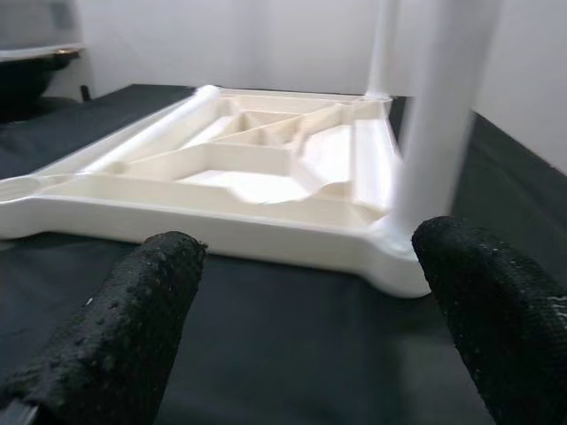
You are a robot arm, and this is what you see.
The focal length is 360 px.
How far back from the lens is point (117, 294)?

6.6 cm

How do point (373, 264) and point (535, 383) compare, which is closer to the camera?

point (535, 383)

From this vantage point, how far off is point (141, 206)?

27.3 cm

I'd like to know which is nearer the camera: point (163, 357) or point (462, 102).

point (163, 357)

